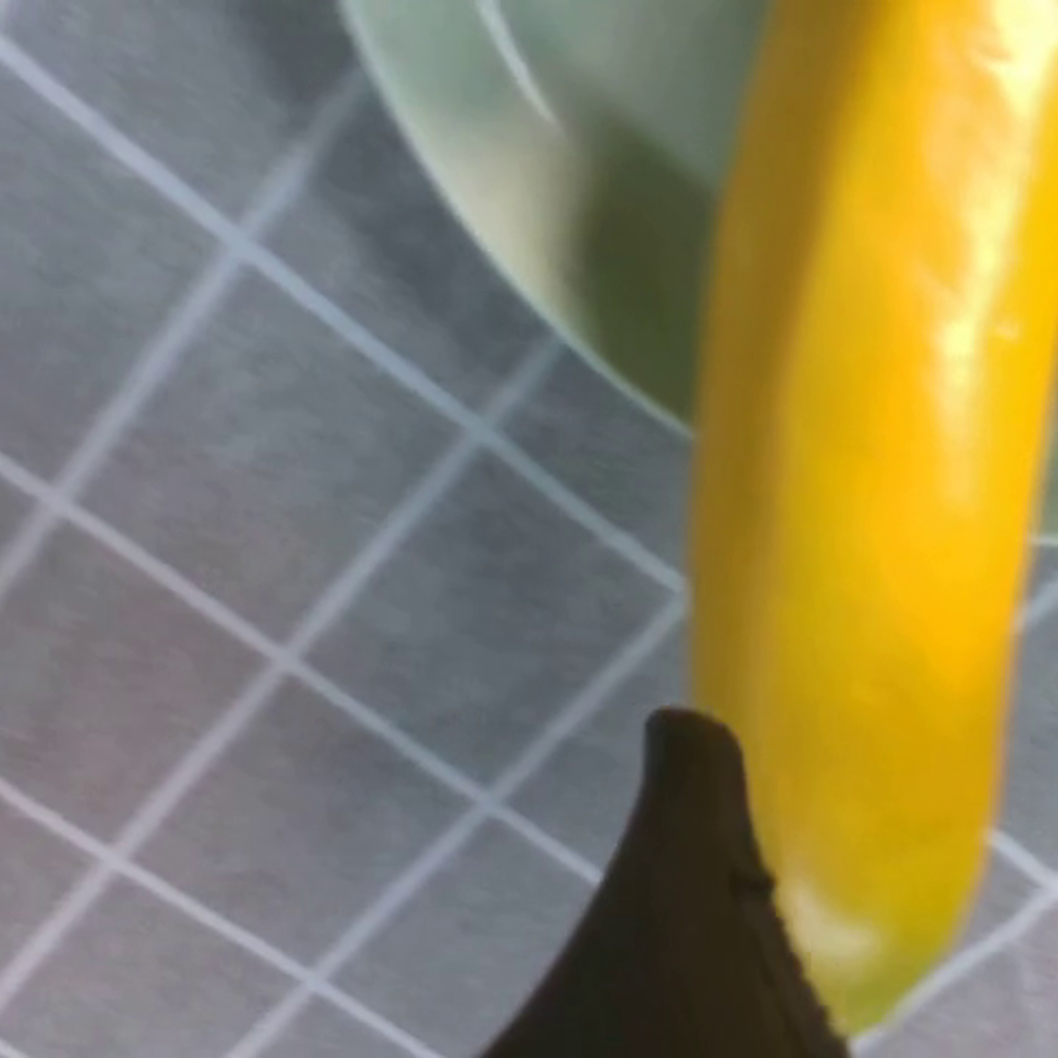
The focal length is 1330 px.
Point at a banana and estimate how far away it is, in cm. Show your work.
Pixel: (871, 508)
Endpoints: (698, 447), (1034, 522)
Size in the image = √((1034 − 698)² + (522 − 447)²) = 344 px
True size ≈ 3.4 cm
Depth = focal length × true size / size in the image = 1330 × 3.4 / 344 = 13.1 cm
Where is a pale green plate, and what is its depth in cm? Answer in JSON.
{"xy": [519, 155], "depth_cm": 16.4}
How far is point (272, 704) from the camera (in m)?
0.209
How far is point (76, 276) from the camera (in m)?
0.185
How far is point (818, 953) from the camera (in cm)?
14.3
